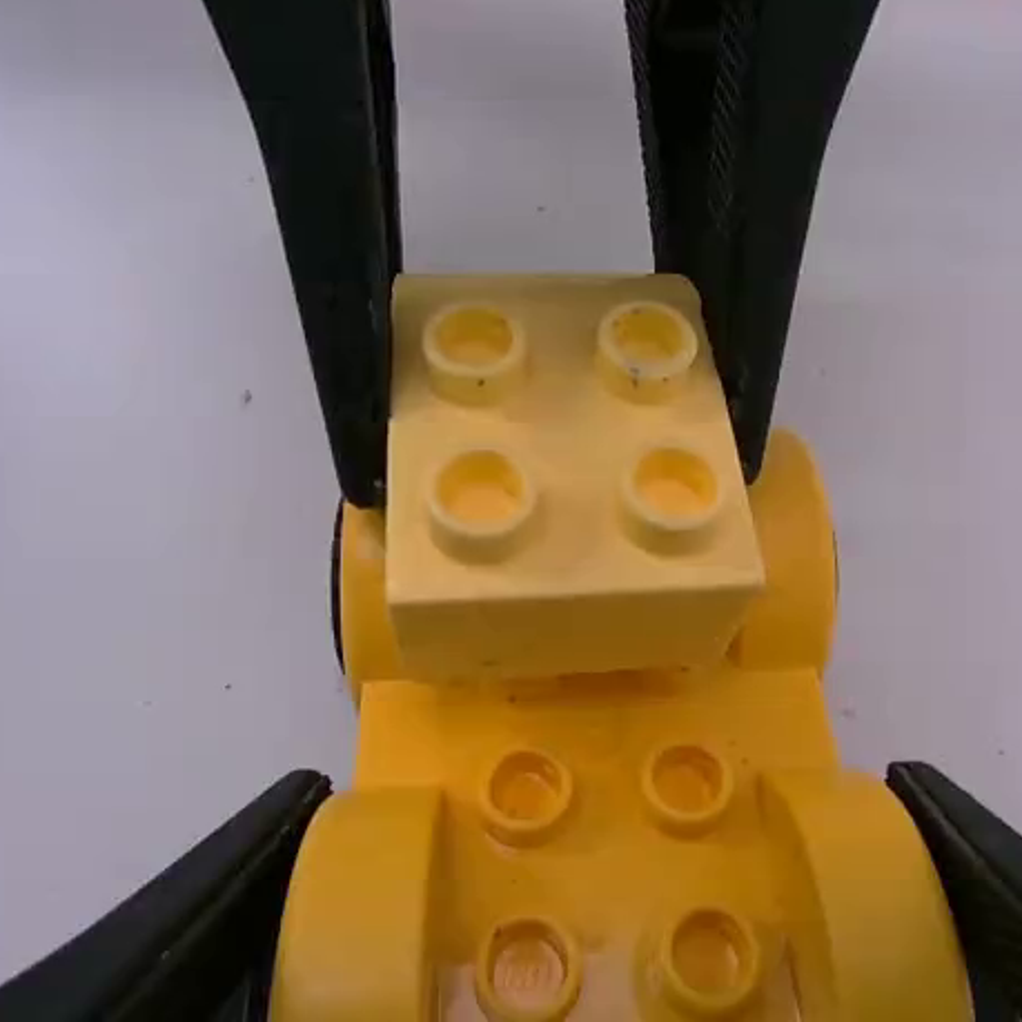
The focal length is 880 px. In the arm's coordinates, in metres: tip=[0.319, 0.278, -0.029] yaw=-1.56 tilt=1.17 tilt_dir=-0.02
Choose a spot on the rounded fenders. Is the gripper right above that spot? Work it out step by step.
Rounded fenders: pixel (359, 914)
Going straight down, the gripper lands at: (619, 818)
Offset right in the image ≈ -0.022 m
Offset up in the image ≈ -0.016 m
Image right, in the arm's axes = (cos(yaw), sin(yaw)) = (cos(-1.56), sin(-1.56)) = (0.011, -1.000)
Image up, in the arm's axes = (-sin(yaw), cos(yaw)) = (1.000, 0.011)
Move = offset right × image right + offset up × image up = -0.022 × (0.011, -1.000) + (-0.016) × (1.000, 0.011) = (-0.016, 0.022) m
New position = tip + move = (0.319, 0.278) + (-0.016, 0.022) = (0.303, 0.300) m
Distance to move = √((-0.016)² + 0.022²) = 0.027 m
Lined up (within 0.02 m)? 0.027 ≥ 0.02, so no
